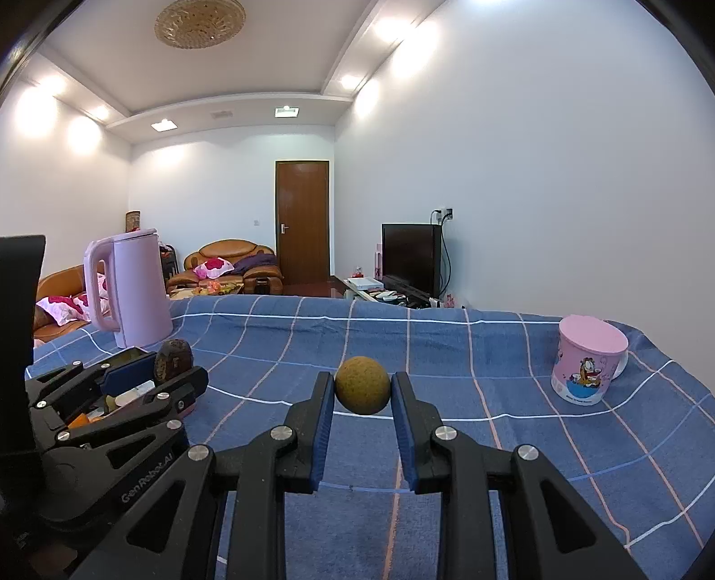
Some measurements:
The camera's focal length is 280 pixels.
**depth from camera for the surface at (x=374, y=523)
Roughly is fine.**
~0.14m

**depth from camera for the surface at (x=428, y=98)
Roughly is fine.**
~1.64m

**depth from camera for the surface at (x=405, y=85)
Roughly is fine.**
~1.88m

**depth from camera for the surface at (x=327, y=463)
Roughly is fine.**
~0.19m

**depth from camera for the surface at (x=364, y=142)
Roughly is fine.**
~2.92m

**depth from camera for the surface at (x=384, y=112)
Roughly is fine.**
~2.32m

